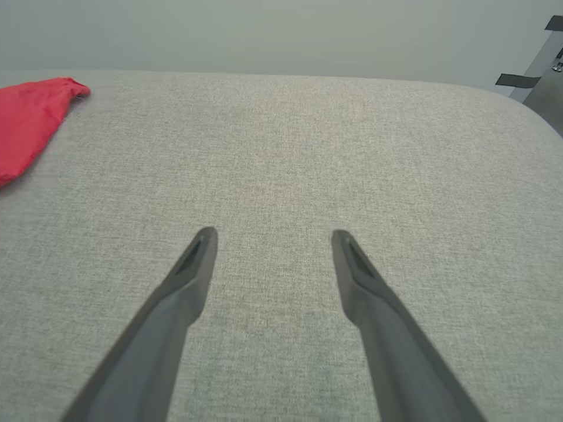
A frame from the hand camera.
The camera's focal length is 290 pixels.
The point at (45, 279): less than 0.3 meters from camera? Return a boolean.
true
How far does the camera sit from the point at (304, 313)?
It's about 0.154 meters away.
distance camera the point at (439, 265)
Maybe 0.179 meters.
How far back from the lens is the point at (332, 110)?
Close to 0.275 meters.
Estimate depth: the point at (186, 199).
I'd say 0.193 meters.
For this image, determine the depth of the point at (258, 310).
It's 0.153 meters away.
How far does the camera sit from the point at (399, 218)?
It's 0.197 meters away.
